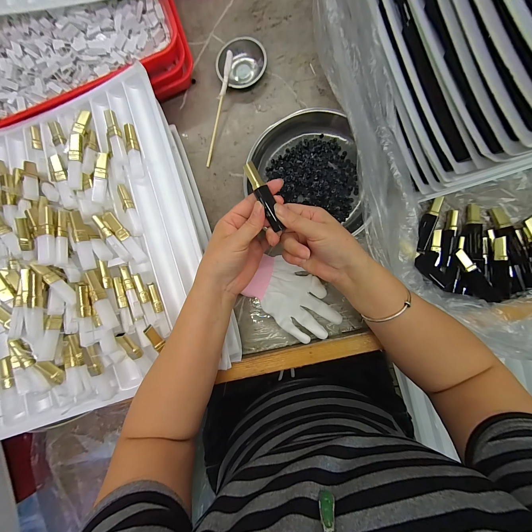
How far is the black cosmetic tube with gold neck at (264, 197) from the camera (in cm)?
26.6
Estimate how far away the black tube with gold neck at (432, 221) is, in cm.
34.6
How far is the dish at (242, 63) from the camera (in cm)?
38.3
